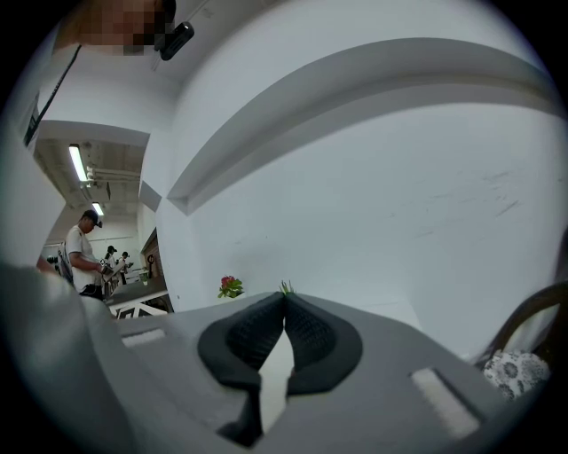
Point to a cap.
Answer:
(90,215)

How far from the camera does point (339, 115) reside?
1.200ft

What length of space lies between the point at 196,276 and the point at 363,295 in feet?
3.509

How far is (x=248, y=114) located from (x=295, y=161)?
25.4 centimetres

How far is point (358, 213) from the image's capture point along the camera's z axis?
361mm

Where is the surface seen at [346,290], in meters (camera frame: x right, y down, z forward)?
(0.194, 0.207, 0.381)

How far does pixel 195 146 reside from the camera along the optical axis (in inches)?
20.59

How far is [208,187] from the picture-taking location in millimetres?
753

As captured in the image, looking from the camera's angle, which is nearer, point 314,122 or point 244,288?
point 314,122

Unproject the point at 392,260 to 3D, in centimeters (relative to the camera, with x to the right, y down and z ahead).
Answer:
(30.4, 9.8, 31.4)

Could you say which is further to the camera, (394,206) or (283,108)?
(283,108)

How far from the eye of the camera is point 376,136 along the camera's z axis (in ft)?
1.040

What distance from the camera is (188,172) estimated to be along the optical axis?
0.635 m

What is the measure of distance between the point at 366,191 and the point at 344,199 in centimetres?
6.8

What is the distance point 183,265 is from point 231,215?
2.011 ft

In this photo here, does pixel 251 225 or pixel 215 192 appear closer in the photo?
pixel 251 225

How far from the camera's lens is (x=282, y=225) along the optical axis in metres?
0.491

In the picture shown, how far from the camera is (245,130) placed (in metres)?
0.478
